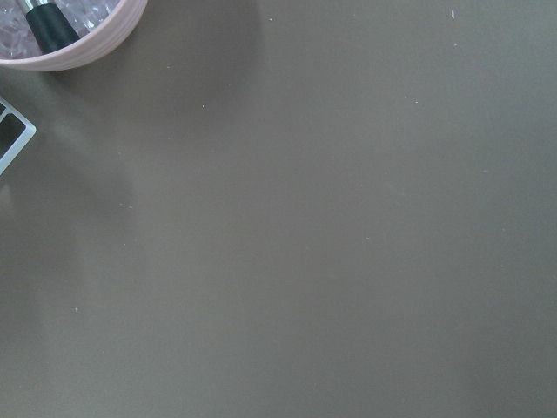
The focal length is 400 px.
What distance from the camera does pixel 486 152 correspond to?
0.380m

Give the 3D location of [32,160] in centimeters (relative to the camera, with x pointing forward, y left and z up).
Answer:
(38.3, 23.3, 4.8)

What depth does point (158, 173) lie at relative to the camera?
38.2cm

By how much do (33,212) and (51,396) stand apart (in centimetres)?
17.5

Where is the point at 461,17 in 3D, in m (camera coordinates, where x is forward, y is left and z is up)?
(0.380, -0.172, 0.182)

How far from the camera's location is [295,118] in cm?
38.1

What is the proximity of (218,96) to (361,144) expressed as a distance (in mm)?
142

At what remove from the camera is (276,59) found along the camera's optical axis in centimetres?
38.1

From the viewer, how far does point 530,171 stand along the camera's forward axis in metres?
0.380

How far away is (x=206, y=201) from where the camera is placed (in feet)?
1.252

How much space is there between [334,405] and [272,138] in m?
0.258

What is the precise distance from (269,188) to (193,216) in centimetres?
7.6

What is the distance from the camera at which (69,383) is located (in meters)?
0.382

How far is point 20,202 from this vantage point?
0.383m

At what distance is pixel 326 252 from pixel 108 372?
9.27 inches

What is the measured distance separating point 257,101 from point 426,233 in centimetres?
20.2

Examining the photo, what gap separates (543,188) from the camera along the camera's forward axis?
380 mm

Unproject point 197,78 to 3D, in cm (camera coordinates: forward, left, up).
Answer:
(38.2, 7.6, 12.5)
